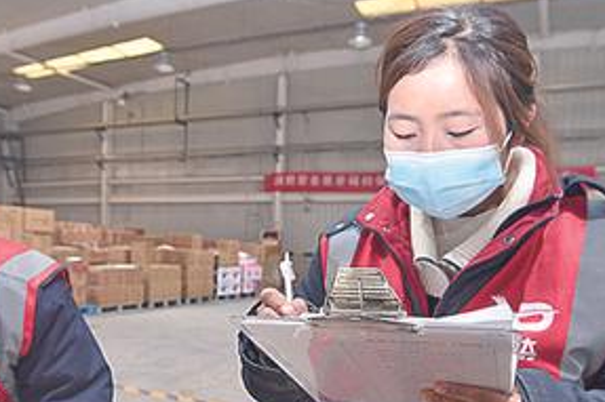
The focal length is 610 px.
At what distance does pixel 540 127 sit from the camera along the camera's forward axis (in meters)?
1.04

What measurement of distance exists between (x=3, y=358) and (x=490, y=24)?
1051mm

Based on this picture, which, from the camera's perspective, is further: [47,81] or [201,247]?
[47,81]

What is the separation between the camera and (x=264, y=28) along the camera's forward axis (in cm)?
1488

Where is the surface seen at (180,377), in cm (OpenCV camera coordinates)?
(-123, 177, 581)

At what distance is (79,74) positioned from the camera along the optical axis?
713 inches

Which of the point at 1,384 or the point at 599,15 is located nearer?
the point at 1,384

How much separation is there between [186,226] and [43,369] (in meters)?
17.8

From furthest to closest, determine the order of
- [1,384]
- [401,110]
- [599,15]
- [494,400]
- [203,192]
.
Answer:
1. [203,192]
2. [599,15]
3. [1,384]
4. [401,110]
5. [494,400]

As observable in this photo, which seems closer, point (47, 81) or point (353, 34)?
point (353, 34)

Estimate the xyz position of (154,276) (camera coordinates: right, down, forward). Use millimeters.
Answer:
(-2908, 1499, 11514)

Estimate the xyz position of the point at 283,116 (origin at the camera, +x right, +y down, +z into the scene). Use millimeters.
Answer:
(-625, -2236, 17243)

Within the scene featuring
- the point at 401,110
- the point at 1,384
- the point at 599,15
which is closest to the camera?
the point at 401,110

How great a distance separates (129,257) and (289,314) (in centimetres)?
1180

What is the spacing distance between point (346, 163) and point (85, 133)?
30.8ft

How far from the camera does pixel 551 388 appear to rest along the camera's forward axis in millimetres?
681

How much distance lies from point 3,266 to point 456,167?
2.89 feet

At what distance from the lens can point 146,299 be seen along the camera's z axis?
11.4 m

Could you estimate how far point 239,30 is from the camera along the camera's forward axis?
1505cm

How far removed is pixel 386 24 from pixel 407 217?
12961mm

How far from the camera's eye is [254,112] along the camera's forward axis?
17.6 meters

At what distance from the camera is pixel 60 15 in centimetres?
1342

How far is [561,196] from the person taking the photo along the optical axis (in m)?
0.92
